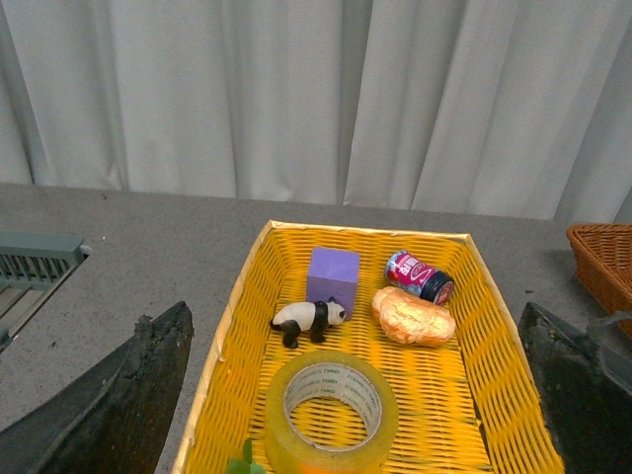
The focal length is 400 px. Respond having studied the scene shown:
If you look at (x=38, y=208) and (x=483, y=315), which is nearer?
(x=483, y=315)

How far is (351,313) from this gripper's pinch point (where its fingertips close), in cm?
37.7

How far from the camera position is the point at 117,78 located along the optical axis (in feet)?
2.085

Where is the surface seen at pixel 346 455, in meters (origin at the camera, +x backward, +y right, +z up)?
(-0.295, 0.023, -0.160)

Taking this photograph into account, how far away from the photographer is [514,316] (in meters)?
0.511

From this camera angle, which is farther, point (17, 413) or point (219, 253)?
point (219, 253)

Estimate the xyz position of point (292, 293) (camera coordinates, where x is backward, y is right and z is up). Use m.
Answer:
(-0.518, -0.030, -0.067)

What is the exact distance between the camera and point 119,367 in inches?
2.85

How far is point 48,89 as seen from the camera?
0.646 m

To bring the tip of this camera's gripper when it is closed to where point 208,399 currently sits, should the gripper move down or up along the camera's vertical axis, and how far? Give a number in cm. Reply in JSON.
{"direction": "down", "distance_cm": 10.9}

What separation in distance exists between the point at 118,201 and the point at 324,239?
1.346 ft

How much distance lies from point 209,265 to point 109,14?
1.337 ft

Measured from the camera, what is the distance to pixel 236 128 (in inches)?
26.67

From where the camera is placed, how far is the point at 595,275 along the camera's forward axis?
1.728 ft

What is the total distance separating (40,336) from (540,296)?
2.100 feet

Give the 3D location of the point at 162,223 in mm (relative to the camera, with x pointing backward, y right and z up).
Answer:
(-659, -256, 32)

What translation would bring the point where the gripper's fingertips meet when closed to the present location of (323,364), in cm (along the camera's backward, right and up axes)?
(-26.2, -0.3, -9.4)

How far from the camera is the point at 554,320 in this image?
0.088 meters

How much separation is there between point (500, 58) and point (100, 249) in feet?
2.174

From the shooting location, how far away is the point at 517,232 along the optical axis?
2.267ft

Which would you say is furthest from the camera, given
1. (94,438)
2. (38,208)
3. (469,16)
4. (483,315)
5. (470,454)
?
(38,208)

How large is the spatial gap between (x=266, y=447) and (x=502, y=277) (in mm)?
421

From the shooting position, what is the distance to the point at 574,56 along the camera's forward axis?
57.9 centimetres

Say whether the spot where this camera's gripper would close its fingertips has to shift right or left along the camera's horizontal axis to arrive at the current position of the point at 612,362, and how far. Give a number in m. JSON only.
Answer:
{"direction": "right", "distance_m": 0.047}

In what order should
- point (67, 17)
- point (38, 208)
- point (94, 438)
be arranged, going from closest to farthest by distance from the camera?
point (94, 438)
point (67, 17)
point (38, 208)

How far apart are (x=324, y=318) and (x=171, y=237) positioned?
0.320m

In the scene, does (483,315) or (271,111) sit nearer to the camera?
(483,315)
